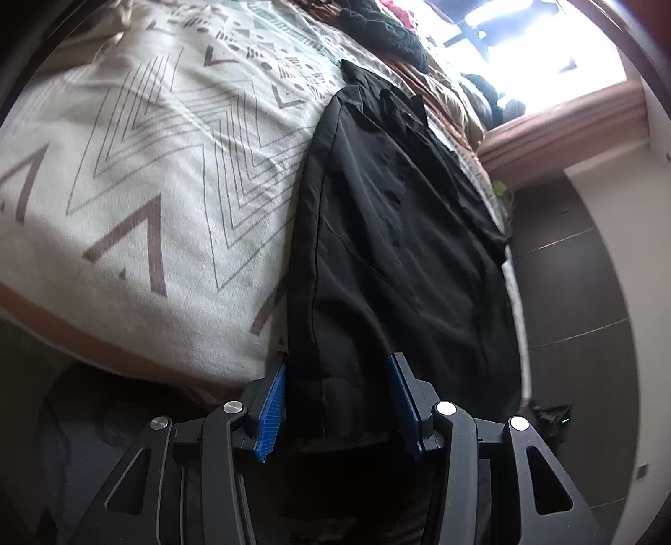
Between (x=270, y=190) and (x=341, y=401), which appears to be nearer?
(x=341, y=401)

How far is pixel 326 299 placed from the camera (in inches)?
4.97

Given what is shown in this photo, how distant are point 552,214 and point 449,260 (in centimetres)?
204.9

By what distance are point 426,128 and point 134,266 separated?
2.086 ft

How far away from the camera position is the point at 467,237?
333 mm

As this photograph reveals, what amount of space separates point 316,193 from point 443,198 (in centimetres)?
32.6

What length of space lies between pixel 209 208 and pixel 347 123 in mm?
196

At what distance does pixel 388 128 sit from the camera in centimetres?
31.8

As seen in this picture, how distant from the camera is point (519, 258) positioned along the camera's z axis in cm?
160.4

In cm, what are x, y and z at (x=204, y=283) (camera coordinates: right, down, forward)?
(-5.8, -0.3, 10.2)

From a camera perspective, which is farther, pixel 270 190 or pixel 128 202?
pixel 270 190

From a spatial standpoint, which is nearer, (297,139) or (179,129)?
(179,129)

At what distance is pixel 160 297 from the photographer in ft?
0.28

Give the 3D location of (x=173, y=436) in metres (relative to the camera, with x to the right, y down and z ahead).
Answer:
(-0.053, 0.047, 0.061)

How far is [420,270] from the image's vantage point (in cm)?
23.6

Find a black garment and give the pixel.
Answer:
(390, 235)

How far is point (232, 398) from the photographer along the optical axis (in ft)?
0.34

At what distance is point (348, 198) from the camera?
0.562 ft
